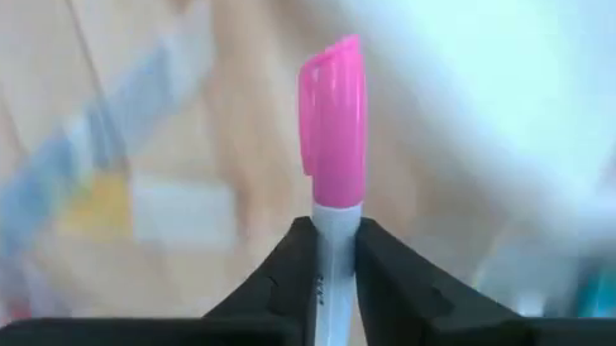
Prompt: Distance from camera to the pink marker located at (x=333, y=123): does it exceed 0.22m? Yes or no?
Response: no

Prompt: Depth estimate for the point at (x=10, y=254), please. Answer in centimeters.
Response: 18.5cm

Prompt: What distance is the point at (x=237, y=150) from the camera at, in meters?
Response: 0.200m

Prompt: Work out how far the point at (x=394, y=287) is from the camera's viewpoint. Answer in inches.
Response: 2.8in

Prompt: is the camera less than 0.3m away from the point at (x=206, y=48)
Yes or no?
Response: yes

